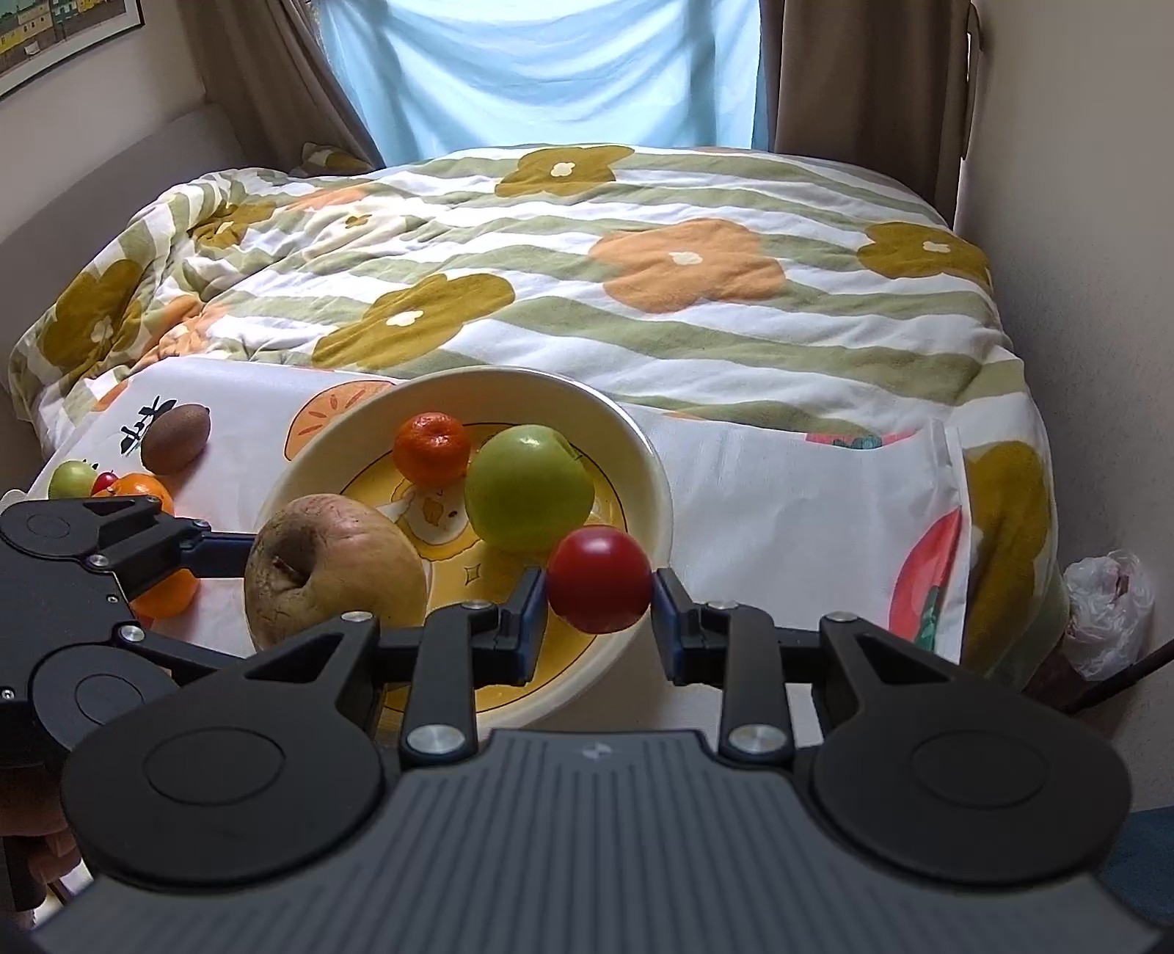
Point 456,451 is 0.03 metres above the table.
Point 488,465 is 0.05 metres above the table.
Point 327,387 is 0.00 metres above the table.
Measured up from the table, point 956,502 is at 0.03 metres.
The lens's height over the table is 0.21 metres.
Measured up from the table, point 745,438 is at 0.00 metres.
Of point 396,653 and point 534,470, point 396,653 is higher.
